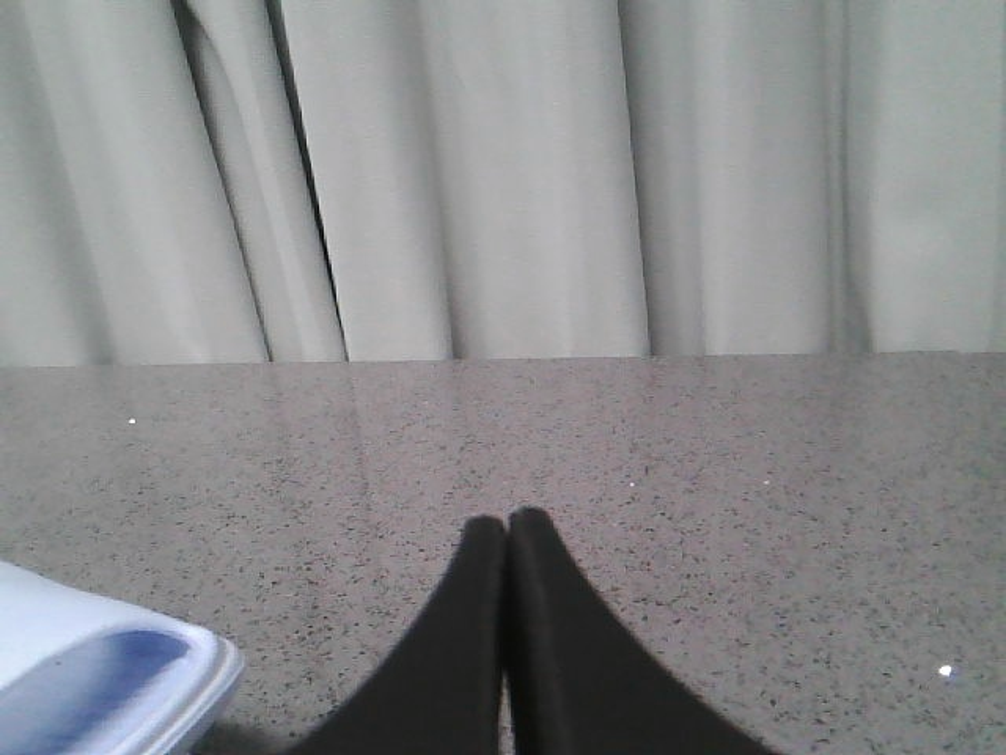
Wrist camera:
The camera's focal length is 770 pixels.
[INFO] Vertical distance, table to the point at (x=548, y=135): 7.1 in
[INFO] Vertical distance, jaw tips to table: 6.2 in
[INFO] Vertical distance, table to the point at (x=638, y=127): 7.0 in
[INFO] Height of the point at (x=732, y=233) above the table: 3.8 in
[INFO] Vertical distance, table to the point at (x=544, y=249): 3.6 in
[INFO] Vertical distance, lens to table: 9.0 in
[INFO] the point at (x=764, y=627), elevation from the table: 0.0 in
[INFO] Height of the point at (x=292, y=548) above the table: 0.0 in
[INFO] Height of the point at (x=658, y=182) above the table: 5.4 in
